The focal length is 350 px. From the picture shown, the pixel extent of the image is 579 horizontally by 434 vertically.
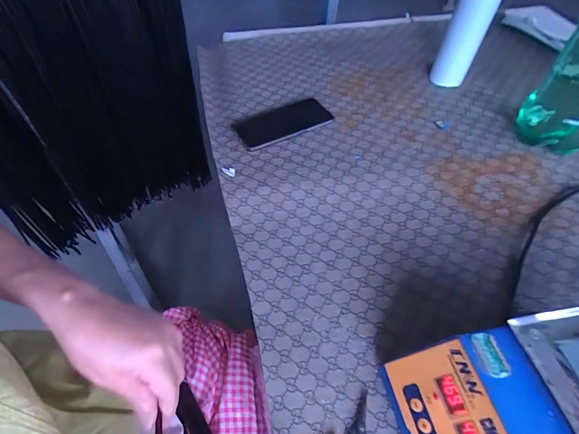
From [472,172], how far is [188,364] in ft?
1.510

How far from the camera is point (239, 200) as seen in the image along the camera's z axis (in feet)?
1.581

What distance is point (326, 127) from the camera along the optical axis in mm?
568

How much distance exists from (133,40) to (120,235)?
67.0cm

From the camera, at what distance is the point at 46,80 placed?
1.791 feet

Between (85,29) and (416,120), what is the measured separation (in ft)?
1.844

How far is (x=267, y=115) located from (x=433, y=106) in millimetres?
276

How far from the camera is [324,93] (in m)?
0.636

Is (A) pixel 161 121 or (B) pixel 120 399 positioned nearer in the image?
(B) pixel 120 399

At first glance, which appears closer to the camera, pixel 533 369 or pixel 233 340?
pixel 533 369

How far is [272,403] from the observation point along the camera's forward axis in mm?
345

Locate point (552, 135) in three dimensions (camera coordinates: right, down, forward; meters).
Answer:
(0.373, -0.116, 0.539)

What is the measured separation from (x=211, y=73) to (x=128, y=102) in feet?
0.596

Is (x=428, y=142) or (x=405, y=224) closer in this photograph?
(x=405, y=224)

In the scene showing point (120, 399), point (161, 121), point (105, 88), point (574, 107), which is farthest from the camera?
point (161, 121)

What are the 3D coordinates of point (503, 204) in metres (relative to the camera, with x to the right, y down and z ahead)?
(0.281, -0.016, 0.493)

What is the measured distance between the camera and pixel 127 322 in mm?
252

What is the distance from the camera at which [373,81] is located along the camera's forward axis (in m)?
0.658

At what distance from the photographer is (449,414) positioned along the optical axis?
0.976 ft

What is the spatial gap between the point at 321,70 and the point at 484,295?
487mm

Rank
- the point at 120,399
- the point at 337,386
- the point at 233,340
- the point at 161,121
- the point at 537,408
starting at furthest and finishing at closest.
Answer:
the point at 161,121 > the point at 233,340 > the point at 337,386 > the point at 120,399 > the point at 537,408

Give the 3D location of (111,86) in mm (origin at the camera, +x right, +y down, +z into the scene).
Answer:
(-345, -252, 632)

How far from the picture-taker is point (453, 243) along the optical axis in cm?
45.8
